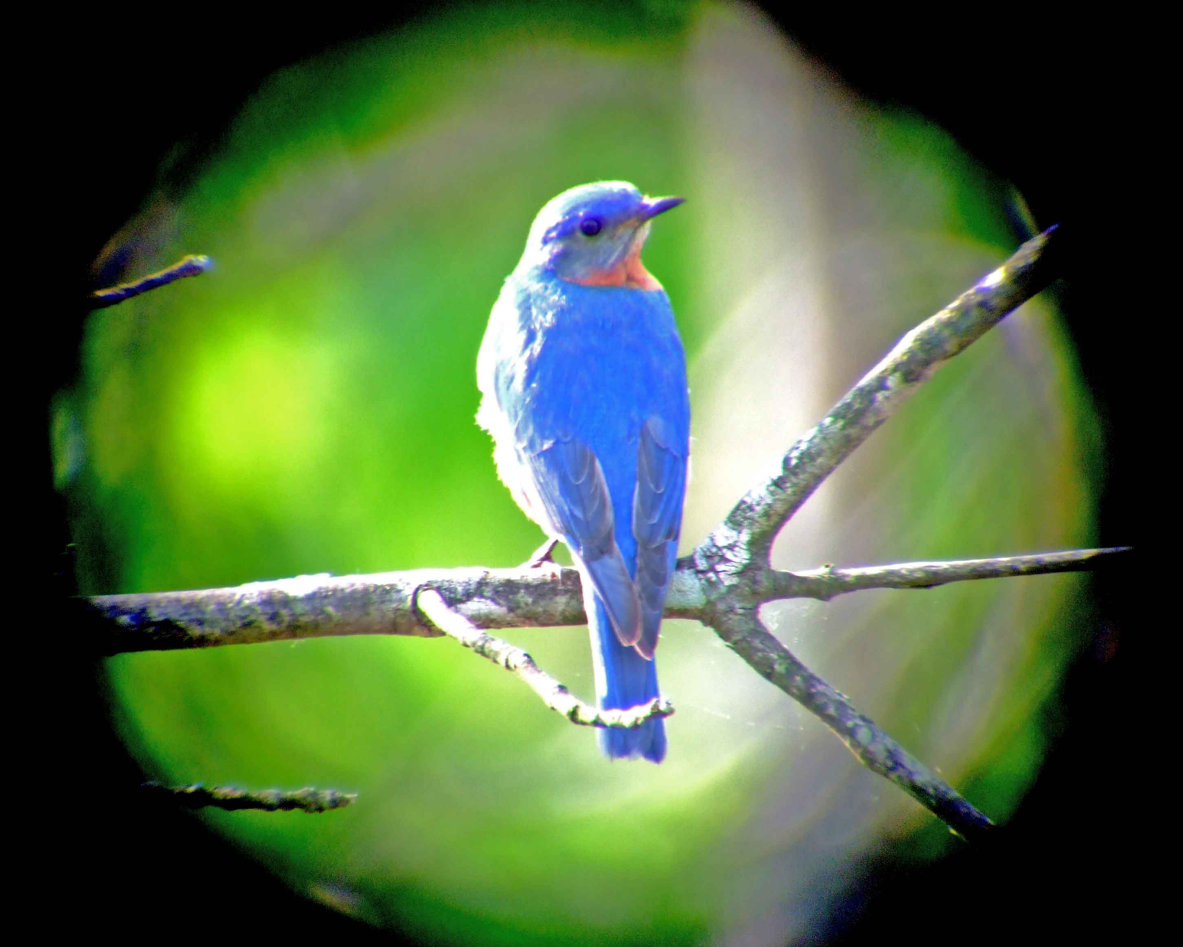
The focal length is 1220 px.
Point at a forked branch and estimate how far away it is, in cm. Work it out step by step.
Location: (695, 585)
Endpoints: (98, 649), (1128, 550)
Size in the image = sqrt((1128 - 98)**2 + (649 - 550)**2) = 1035 px
Real size ~ 26.5 cm
Depth = focal length * real size / size in the image = 1220 * 26.5 / 1035 = 31.2 cm
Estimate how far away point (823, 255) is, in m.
0.330
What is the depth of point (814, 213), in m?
0.332
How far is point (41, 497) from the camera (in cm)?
30.7
